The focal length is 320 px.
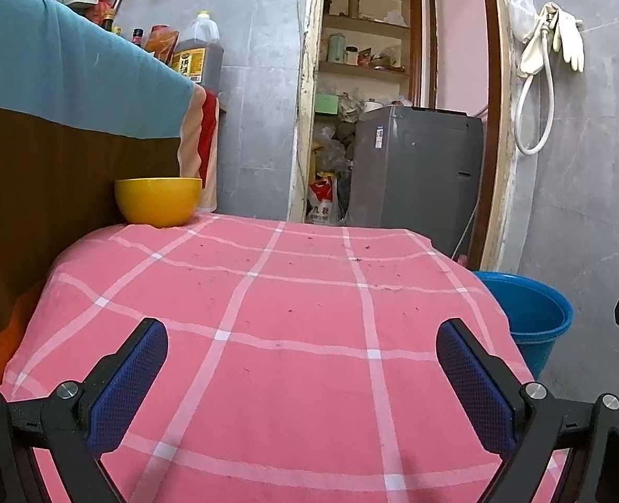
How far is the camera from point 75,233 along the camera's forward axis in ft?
1.033

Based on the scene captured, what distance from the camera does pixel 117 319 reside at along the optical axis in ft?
0.669

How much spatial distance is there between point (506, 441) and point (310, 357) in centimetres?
15.2

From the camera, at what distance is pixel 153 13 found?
0.709 m

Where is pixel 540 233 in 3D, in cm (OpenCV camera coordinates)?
(79.7, -4.6, 89.4)

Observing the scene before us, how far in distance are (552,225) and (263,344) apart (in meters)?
1.048

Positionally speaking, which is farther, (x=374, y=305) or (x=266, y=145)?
(x=266, y=145)

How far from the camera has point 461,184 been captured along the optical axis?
131.8 centimetres

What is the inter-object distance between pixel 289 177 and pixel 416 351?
756 mm

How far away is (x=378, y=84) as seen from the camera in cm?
203.4

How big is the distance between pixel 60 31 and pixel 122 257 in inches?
8.80

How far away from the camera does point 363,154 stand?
152.5 cm

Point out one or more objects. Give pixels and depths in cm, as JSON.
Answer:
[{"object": "yellow bowl", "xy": [159, 201], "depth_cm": 39.0}, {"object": "grey appliance", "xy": [417, 170], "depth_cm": 128.0}, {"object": "pink checked cloth", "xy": [287, 348], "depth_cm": 20.9}, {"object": "blue bucket", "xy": [532, 311], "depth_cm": 52.1}]

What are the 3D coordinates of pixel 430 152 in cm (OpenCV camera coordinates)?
(52.4, -41.8, 126.2)

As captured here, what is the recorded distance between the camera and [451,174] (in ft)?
4.269

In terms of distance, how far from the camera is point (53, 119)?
200 millimetres

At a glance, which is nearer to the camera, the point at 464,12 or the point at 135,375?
the point at 135,375

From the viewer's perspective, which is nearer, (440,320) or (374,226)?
(440,320)
